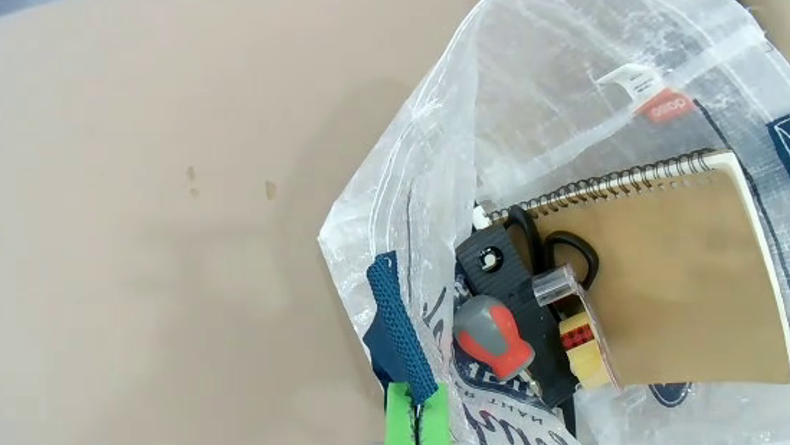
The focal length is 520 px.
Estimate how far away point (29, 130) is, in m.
0.311
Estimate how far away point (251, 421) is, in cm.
34.5
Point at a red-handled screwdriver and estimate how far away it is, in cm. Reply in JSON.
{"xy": [485, 333], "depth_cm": 25.0}
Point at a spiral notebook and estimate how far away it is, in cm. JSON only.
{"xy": [684, 294], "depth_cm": 26.5}
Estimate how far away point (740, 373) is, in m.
0.259
